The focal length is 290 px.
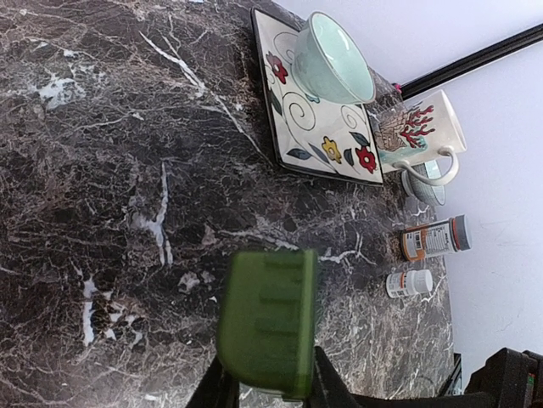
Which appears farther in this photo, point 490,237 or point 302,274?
point 490,237

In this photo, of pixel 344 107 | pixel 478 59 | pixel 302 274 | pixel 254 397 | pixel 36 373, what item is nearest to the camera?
pixel 302 274

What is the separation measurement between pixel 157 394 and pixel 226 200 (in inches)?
5.86

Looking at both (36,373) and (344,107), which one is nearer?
(36,373)

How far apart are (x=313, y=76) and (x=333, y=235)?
6.58 inches

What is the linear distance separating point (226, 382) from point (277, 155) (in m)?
0.20

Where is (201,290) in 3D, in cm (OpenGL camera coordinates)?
(-4.3, -5.8, -19.0)

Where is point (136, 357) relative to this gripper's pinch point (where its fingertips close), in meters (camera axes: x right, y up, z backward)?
(-0.080, -0.037, -0.055)

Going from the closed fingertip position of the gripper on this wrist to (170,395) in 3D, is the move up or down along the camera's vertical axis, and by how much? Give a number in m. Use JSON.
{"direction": "down", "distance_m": 0.068}

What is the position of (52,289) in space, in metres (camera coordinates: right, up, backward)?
(-0.117, -0.046, -0.127)

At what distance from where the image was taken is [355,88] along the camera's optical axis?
1.030 ft

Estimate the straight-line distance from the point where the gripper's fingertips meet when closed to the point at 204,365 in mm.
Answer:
108

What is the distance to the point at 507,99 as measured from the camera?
51.0 cm

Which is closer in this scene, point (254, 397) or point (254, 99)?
point (254, 397)

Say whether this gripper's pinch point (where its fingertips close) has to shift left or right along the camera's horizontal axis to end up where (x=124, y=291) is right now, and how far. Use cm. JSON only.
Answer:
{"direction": "left", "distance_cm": 8.6}

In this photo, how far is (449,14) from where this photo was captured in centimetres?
42.5

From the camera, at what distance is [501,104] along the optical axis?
52.6cm

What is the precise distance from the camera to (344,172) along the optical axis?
31.9 cm

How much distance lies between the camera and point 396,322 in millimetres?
358

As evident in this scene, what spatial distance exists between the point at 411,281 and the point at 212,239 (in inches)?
10.44

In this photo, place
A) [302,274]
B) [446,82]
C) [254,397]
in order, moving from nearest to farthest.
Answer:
[302,274] → [254,397] → [446,82]

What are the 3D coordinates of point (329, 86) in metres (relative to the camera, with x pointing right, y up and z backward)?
(0.066, 0.120, -0.274)

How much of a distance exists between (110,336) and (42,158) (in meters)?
0.11

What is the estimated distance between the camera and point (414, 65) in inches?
24.02

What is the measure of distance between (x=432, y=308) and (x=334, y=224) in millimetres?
335

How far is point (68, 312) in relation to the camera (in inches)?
5.12

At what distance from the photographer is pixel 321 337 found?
25.4cm
